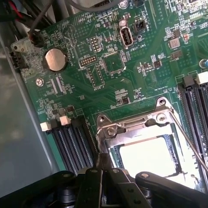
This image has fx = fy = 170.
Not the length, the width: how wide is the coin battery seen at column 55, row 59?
Something like 0.019 m.
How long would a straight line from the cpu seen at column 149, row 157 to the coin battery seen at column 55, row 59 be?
0.125 m or so.
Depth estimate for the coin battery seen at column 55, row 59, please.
It's 0.156 m away.
